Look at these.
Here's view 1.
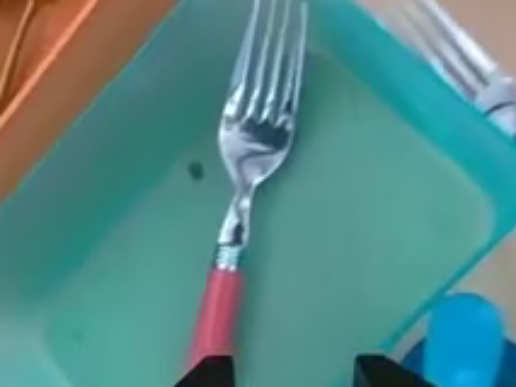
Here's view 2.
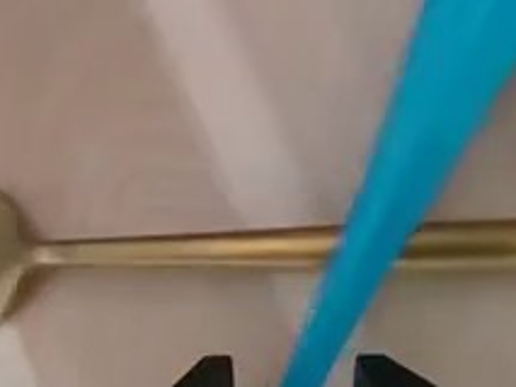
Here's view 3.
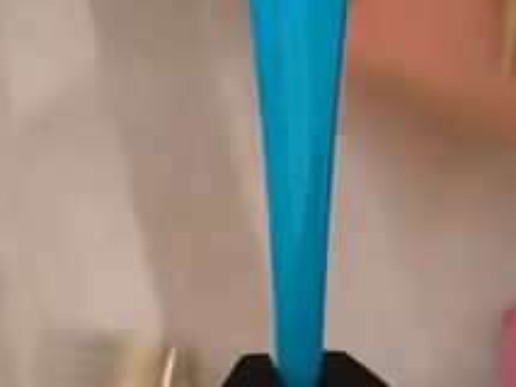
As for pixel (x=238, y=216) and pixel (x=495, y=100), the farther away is pixel (x=238, y=216).
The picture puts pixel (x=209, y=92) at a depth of 31.8 cm.
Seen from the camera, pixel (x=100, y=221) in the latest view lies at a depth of 32.0 cm.
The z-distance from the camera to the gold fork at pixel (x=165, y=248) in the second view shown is 13.6 cm.
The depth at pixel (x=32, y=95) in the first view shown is 25.6 cm.
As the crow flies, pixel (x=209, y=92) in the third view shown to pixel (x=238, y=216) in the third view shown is 5.4 cm.
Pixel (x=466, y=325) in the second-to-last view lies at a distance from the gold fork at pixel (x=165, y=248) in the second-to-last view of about 5.1 cm.
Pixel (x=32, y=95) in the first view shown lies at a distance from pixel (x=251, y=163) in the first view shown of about 8.3 cm.
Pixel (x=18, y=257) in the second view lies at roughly 14.2 cm from the camera.
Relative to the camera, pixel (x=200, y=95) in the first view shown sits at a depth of 30.4 cm.
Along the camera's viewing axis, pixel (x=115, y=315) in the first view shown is 31.3 cm out.
